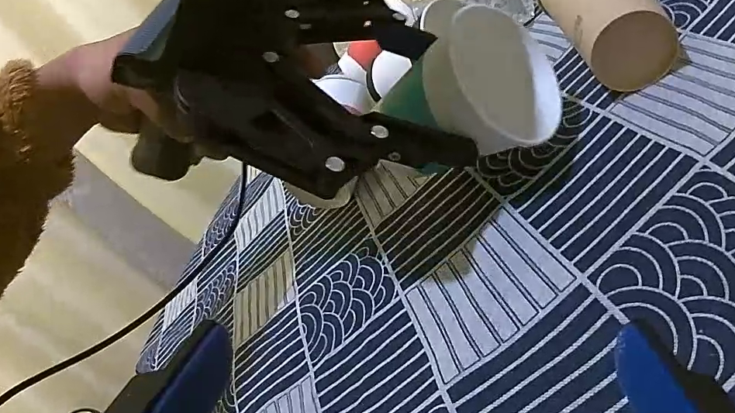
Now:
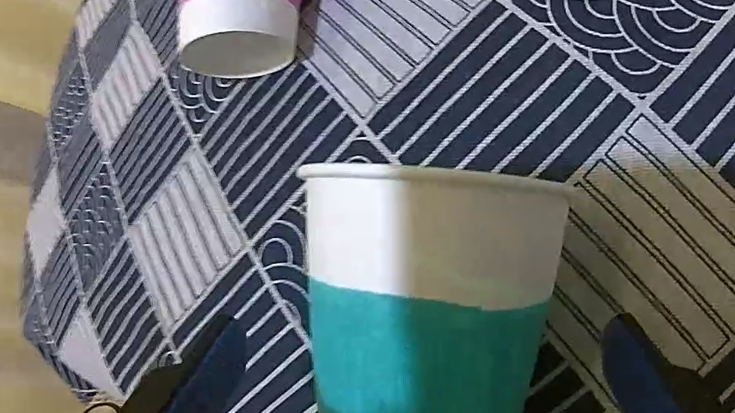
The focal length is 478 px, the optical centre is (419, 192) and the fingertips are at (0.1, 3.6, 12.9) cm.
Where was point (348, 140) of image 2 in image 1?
[364, 239]
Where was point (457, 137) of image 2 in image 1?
[410, 234]
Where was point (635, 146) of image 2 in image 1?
[494, 226]
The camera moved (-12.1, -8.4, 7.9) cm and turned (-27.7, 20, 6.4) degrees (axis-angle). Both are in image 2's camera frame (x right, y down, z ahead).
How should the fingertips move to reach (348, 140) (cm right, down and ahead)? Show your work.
Match in image 1: (364, 239)
Lens distortion: small
Without the rotation = (364, 239) rotated by (27.7, -20, -6.4) degrees = (157, 6)
Disparity in x = 157 - 348 = -191 px
Pixels from centre = 157 - 419 = -262 px
Depth = (focal length * move right - pixels from centre * move ahead) / disparity = (478 * (-12.1) - (-262) * 7.9) / (-191) = (-5783.8 - (-2069.8)) / (-191) = -3714 / (-191) = 19.4 cm
Right of the camera = (x - centre x) * depth / focal length = (348 - 419) * 19.4 / 478 = -2.9 cm
Down from the camera = (y - centre y) * depth / focal length = (140 - 192) * 19.4 / 478 = -2.1 cm
Offset = (right, down, depth) - fingertips = (-2.9, -2.1, 19.4) - (0.1, 3.6, 12.9) = (-3.0, -5.7, 6.5) cm
Between the fingers? no
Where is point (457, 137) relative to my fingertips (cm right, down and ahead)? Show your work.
Match in image 1: (410, 234)
Lens distortion: small
Without the rotation = (410, 234) rotated by (27.7, -20, -6.4) degrees = (214, -4)
Disparity in x = 214 - 457 = -243 px
Pixels from centre = 214 - 419 = -205 px
Depth = (focal length * move right - pixels from centre * move ahead) / disparity = (478 * (-12.1) - (-205) * 7.9) / (-243) = (-5783.8 - (-1619.5)) / (-243) = -4164.3 / (-243) = 17.1 cm
Right of the camera = (x - centre x) * depth / focal length = (457 - 419) * 17.1 / 478 = 1.4 cm
Down from the camera = (y - centre y) * depth / focal length = (137 - 192) * 17.1 / 478 = -2.0 cm
Offset = (right, down, depth) - fingertips = (1.4, -2.0, 17.1) - (0.1, 3.6, 12.9) = (1.3, -5.6, 4.2) cm
Between the fingers? no
